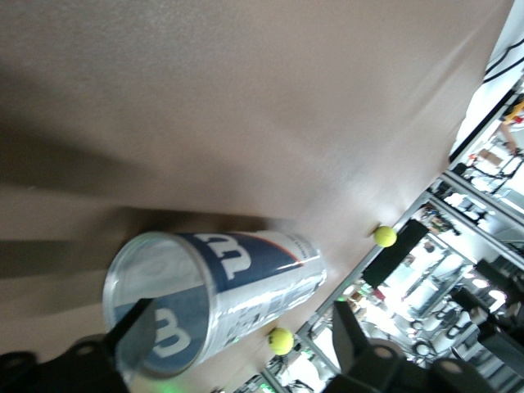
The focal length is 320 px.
Using the gripper's own axes, the move from the fingertips to the can is 1cm left, 2cm up and 0cm back.
